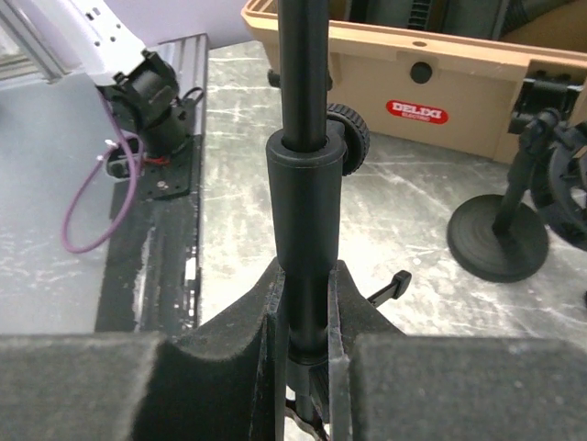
depth to the tripod stand seen at (304, 185) = 9.5 cm
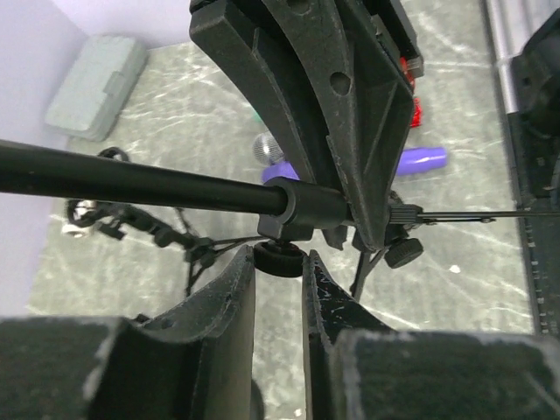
depth to the spot at pixel (187, 164) = 60.6 cm
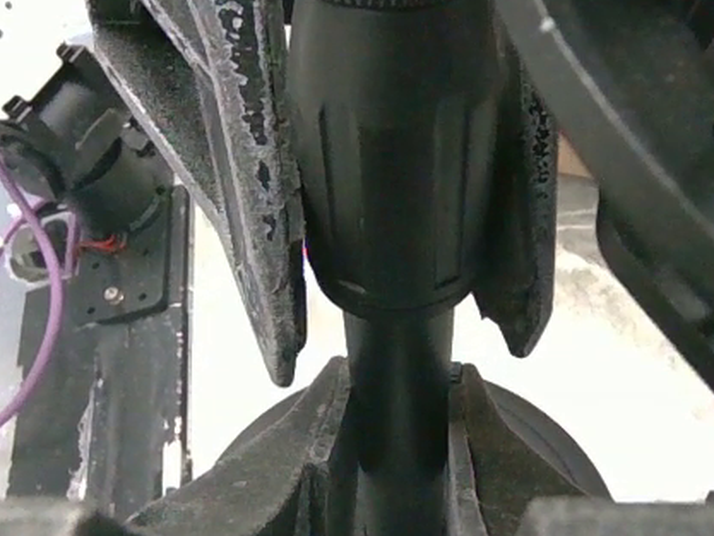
depth to the thin pole seen at (401, 384) = 11.0 cm
